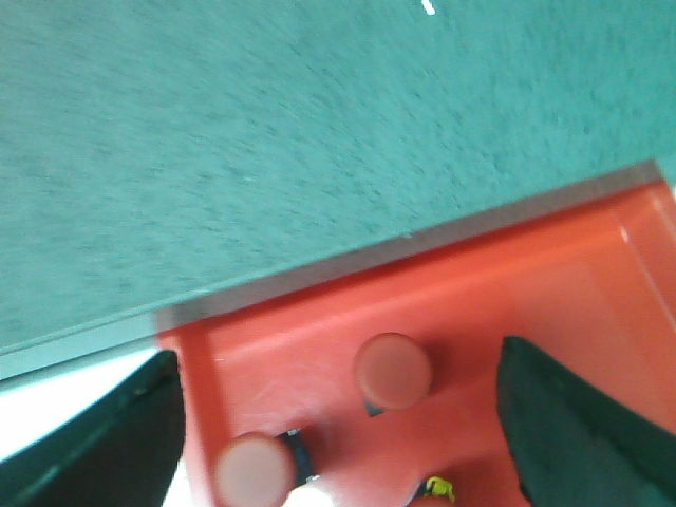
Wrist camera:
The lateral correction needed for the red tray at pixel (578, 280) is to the right.
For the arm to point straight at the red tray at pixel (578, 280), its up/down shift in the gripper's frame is 6.7 centimeters down.
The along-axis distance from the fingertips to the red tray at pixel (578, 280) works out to 19.9 centimeters.
